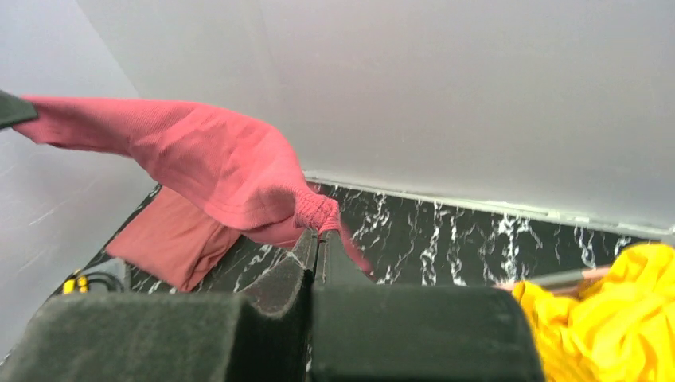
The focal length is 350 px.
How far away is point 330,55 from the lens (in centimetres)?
60.6

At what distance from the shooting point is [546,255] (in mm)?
616

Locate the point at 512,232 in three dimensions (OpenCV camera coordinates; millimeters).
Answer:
(333, 73, 657)

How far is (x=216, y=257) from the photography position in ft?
2.34

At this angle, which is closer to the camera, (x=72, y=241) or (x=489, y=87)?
(x=489, y=87)

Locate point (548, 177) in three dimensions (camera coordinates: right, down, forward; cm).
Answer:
(38.7, -3.2, 63.0)

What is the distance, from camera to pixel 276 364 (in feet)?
0.18

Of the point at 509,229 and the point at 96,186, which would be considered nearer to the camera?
the point at 509,229

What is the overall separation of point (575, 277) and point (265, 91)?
0.64m

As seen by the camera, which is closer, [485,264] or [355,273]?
[355,273]

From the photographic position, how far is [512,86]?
21.06 inches

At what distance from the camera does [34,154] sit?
663 millimetres

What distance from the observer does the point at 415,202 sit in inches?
29.29

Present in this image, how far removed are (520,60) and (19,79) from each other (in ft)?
2.82

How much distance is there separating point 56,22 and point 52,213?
38.0 cm

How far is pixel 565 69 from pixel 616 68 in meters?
0.06

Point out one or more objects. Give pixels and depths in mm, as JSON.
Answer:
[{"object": "bright yellow garment", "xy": [622, 319], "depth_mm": 375}, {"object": "cloth", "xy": [215, 159], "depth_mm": 267}, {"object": "folded salmon-red garment", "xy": [175, 239], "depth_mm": 738}]

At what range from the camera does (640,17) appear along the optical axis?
420 mm
